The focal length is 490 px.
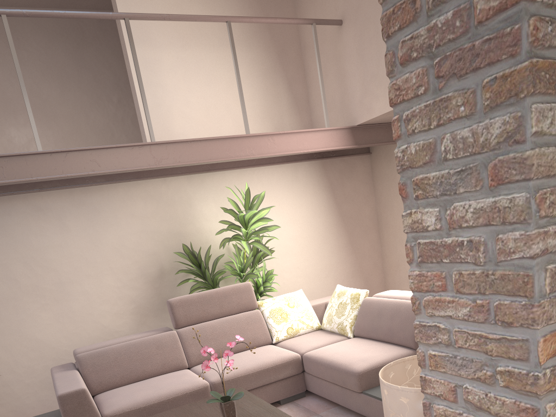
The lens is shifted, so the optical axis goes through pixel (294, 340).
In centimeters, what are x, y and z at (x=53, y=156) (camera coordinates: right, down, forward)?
(-186, -141, 379)

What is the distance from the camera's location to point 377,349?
3.65 metres

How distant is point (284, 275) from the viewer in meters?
5.64

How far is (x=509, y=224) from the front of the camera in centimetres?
104

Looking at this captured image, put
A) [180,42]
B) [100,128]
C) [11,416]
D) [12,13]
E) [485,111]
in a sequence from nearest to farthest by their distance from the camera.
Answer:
[485,111]
[12,13]
[11,416]
[180,42]
[100,128]

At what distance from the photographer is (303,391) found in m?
4.05

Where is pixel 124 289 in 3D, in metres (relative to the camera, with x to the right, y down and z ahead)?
(-1.68, -0.50, 4.83)

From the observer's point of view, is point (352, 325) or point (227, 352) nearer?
point (227, 352)

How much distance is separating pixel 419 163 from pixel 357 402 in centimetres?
236

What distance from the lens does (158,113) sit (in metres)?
4.85

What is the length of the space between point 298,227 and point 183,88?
1838 mm

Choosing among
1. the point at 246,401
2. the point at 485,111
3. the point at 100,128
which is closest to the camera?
the point at 485,111

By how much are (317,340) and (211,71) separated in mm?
3058

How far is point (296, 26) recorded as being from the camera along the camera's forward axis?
541cm

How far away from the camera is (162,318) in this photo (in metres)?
5.05

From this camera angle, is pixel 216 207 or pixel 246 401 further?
pixel 216 207

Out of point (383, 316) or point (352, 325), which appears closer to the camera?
point (383, 316)

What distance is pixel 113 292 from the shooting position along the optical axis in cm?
479

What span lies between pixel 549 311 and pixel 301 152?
410cm

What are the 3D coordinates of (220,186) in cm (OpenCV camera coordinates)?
(-77, -161, 515)

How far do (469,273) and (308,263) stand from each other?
466 cm

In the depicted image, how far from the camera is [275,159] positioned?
17.6ft

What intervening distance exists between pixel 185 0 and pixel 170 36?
1.28 ft
